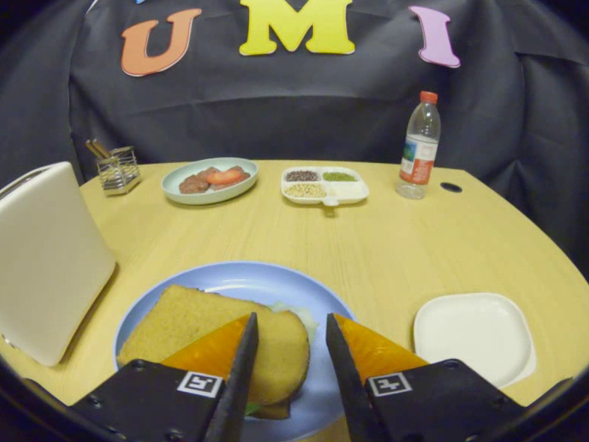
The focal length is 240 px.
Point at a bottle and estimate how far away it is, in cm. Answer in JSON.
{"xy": [422, 138], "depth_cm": 37.0}
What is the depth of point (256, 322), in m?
0.135
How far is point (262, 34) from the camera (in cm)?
52.8
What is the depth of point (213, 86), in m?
0.610
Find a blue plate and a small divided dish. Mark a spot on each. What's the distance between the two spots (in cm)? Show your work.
Blue plate: at (262, 283), depth ≈ 22.6 cm
Small divided dish: at (332, 193), depth ≈ 42.0 cm
Offset across the image ≈ 15.0 cm
Depth offset = 42.0 - 22.6 = 19.4 cm
Distance = √(offset across the image² + depth offset²) = √(15.0² + 19.4²) = 24.5 cm
